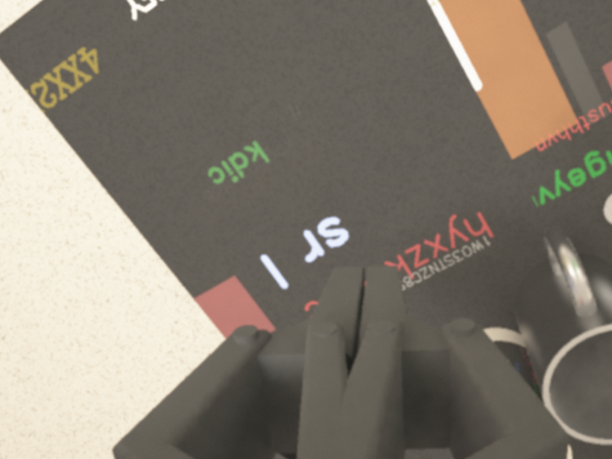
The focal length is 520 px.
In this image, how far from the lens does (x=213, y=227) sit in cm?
33.8

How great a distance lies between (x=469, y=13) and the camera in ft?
0.863

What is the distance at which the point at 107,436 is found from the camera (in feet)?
4.281

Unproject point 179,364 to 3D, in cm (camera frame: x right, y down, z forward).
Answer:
(-26.3, 29.0, 119.2)

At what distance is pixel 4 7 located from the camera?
3.243 feet

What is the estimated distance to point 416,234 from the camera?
31.2 cm

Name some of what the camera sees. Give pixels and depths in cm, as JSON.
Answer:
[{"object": "mug", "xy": [604, 366], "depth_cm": 28.7}]

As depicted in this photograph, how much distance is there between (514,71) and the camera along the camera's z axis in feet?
0.878

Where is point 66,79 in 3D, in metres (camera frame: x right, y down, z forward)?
(-0.132, -0.085, 0.323)

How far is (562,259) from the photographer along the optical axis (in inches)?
9.17

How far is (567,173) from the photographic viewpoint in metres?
0.280
